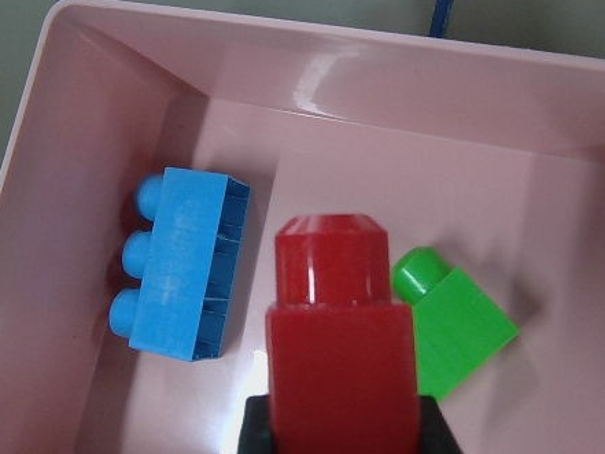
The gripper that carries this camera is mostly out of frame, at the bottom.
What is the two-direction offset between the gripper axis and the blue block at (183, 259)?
To point right at the blue block at (183, 259), I need to shift 6.9 centimetres to the left and 1.0 centimetres up.
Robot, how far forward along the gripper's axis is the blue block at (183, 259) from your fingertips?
Counting only the direction the gripper points, the blue block at (183, 259) is ahead of the jaw tips by 17.1 centimetres.
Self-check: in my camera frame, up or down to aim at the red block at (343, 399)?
Aiming the end effector at the red block at (343, 399) requires, in the camera image, a move up.
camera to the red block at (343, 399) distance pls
The camera depth at the red block at (343, 399) is 13.9 centimetres.
